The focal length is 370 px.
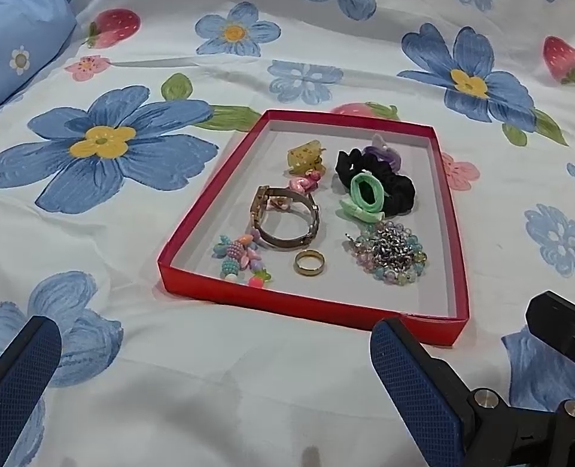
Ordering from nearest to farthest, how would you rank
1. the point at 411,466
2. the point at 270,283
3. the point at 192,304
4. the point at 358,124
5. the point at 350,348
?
the point at 411,466 → the point at 350,348 → the point at 192,304 → the point at 270,283 → the point at 358,124

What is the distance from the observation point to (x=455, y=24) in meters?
0.568

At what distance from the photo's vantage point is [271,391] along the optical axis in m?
0.166

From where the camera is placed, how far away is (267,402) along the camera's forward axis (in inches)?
6.36

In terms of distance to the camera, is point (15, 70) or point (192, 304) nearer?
point (192, 304)

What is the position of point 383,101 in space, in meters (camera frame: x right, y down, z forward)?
(0.143, -0.184, 0.494)

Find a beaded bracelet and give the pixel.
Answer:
[392, 252]

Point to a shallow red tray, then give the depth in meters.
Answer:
(194, 286), 0.241 meters

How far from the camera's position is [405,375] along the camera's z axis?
92mm

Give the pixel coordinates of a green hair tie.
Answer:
(365, 195)

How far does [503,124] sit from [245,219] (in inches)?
17.31

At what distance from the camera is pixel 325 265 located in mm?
280

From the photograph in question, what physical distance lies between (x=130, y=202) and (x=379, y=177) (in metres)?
0.240

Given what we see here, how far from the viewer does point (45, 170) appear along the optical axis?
34.3 cm

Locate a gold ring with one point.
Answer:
(310, 263)

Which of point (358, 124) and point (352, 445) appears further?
point (358, 124)

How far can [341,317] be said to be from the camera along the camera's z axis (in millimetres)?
220

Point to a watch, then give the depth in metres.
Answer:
(286, 218), 0.323 metres

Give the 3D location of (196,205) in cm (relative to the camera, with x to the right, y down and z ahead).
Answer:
(-7.5, -2.3, 29.7)

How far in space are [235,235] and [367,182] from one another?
12.7cm

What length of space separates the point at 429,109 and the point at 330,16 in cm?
24.3

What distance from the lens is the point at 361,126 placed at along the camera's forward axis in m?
0.437

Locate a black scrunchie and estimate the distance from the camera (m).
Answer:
(398, 183), 0.337 m
